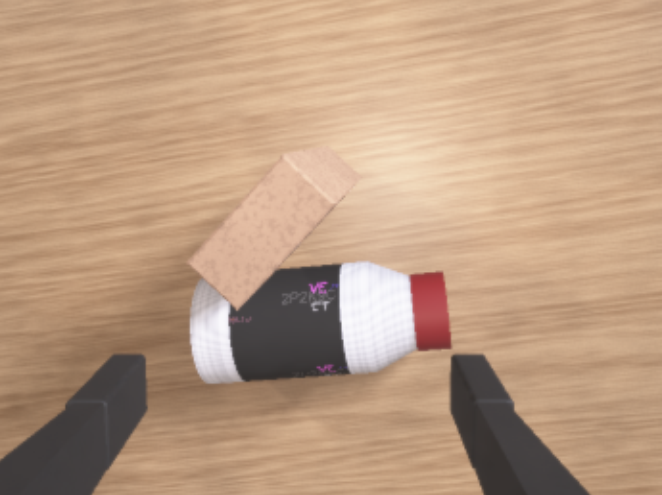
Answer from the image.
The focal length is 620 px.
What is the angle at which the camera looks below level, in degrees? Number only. 77
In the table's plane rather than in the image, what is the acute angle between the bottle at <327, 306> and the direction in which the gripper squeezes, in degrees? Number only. 7
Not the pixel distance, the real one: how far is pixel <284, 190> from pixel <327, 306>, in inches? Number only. 2.9
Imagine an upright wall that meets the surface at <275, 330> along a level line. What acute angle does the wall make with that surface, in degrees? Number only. 81
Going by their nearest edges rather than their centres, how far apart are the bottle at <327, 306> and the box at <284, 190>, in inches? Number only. 0.2
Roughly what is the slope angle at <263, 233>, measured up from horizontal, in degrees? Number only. 0
